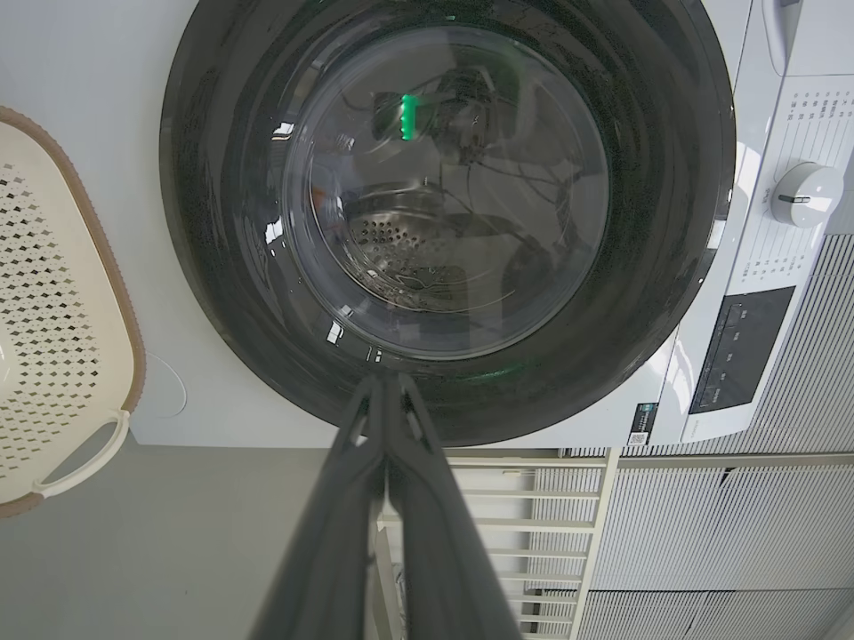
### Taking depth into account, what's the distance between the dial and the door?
480 mm.

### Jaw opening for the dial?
48 mm.

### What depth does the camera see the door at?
369 mm.

